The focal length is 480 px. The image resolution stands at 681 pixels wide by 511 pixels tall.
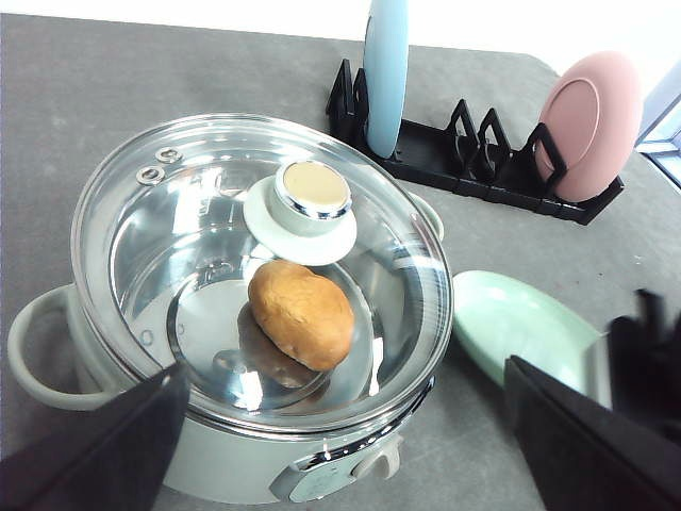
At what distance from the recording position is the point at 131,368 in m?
0.237

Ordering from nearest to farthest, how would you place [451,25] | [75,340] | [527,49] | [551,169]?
1. [75,340]
2. [551,169]
3. [451,25]
4. [527,49]

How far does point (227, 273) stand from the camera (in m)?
0.411

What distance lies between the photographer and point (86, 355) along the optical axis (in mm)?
254

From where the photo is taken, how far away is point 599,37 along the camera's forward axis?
112.1 cm

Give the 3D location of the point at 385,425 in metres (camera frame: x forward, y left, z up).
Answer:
(0.277, -0.018, -0.098)

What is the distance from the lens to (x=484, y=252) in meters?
0.614

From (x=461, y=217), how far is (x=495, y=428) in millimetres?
284

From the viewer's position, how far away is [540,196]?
0.700 m

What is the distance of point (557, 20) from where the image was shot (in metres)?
1.034

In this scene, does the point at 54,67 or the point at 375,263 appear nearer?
the point at 375,263

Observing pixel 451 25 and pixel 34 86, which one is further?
pixel 451 25

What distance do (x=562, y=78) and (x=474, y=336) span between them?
427 millimetres

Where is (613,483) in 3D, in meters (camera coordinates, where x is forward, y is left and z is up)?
(0.083, -0.044, -0.039)

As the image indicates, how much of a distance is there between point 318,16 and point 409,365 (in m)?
0.687

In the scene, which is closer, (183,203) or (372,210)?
(183,203)

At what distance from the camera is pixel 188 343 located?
370 mm

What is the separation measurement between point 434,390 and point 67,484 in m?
0.411

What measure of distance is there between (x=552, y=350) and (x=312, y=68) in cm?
53.9

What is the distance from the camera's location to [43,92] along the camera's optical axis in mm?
532

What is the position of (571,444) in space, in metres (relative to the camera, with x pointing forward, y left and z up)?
(0.094, -0.042, -0.037)

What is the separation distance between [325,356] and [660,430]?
0.222m

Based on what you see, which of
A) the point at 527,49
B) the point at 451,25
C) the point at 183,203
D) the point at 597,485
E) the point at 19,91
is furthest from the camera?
the point at 527,49
